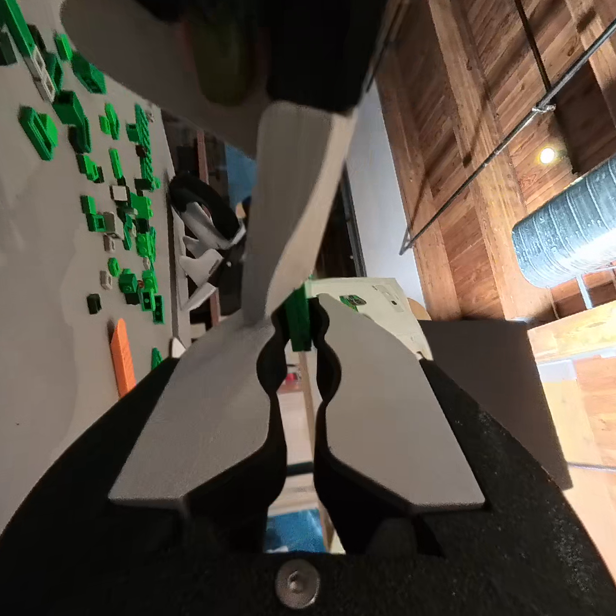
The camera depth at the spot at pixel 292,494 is 357.7 cm.
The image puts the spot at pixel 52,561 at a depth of 5.2 cm.
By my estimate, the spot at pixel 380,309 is 51.3 cm from the camera.
